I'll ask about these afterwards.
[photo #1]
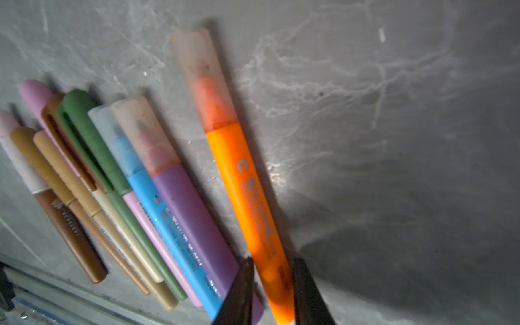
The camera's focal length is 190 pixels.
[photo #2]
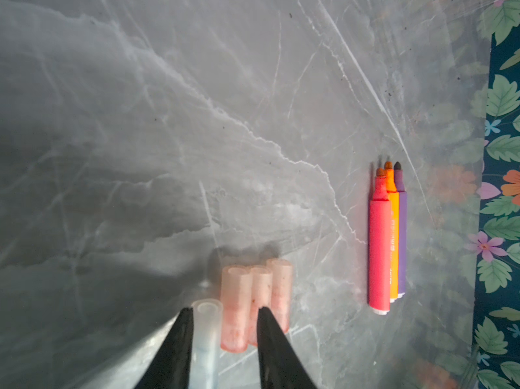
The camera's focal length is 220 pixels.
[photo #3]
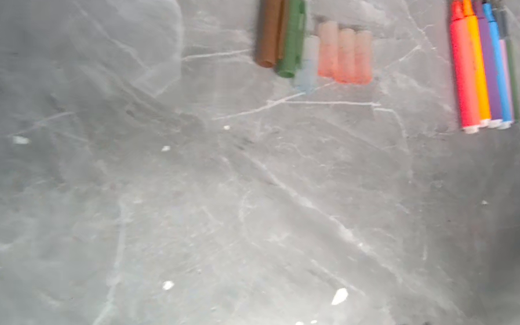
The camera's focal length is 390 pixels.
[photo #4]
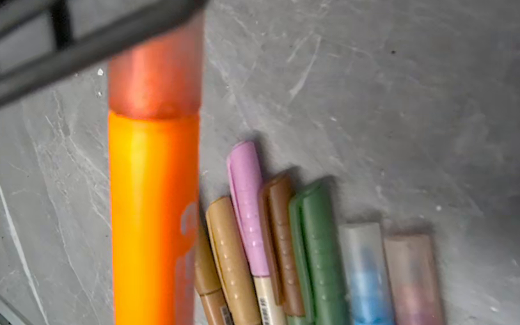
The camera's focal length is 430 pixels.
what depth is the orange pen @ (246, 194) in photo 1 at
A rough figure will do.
approximately 8 centimeters

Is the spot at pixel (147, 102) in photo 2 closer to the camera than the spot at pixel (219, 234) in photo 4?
yes

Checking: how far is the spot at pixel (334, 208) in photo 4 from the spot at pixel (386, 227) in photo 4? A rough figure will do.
approximately 2 centimeters

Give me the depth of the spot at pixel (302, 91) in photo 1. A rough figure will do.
approximately 7 centimeters

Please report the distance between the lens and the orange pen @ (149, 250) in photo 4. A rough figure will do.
approximately 7 centimeters

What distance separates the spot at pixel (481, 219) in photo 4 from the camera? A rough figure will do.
approximately 18 centimeters

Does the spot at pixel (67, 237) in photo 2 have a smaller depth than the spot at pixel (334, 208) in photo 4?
yes

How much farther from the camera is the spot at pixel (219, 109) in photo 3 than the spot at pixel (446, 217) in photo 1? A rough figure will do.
19 centimeters

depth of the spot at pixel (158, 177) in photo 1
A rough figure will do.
approximately 10 centimeters

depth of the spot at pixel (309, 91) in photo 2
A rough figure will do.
approximately 15 centimeters

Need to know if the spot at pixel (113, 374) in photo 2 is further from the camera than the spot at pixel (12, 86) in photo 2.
yes

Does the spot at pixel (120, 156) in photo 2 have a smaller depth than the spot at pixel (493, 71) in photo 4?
yes

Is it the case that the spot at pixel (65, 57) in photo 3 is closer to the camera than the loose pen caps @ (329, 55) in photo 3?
yes

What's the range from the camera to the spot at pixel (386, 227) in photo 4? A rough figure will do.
approximately 20 centimeters

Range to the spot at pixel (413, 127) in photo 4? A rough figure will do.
approximately 19 centimeters

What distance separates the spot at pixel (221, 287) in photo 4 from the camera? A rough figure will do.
approximately 22 centimeters

